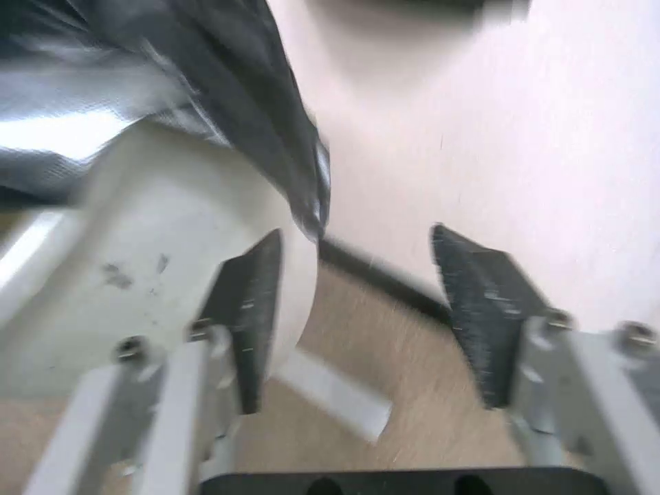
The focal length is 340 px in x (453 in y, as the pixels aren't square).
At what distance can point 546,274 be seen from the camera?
0.350 m

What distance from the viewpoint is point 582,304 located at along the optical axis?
0.341 m

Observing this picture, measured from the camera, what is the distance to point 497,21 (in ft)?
1.143

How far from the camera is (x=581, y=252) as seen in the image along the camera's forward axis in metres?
0.334

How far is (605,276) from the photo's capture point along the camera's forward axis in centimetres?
32.8

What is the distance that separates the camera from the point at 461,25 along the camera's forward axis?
1.180ft
